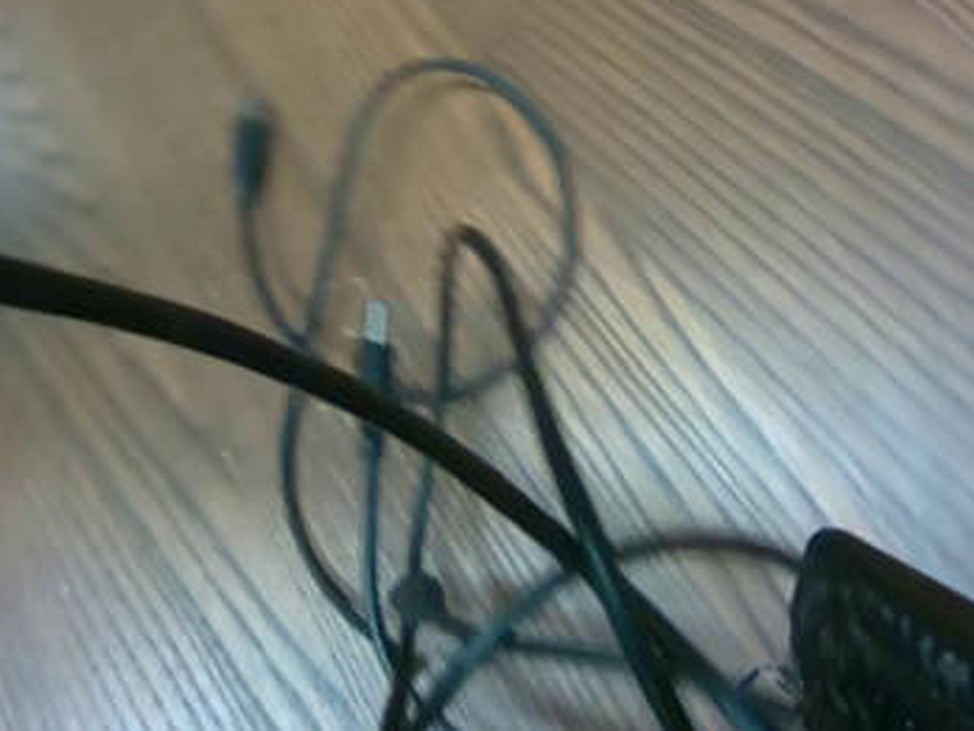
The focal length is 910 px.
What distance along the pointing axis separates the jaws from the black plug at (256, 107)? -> approximately 11.8 inches
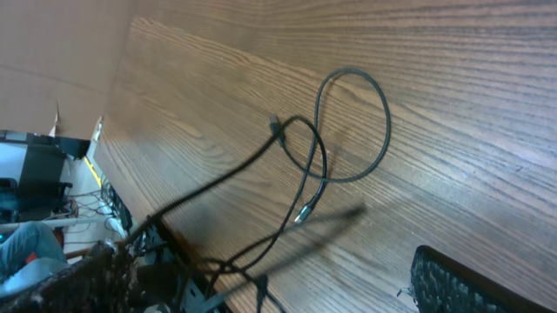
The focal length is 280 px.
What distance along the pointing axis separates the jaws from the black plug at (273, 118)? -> approximately 12.7 inches
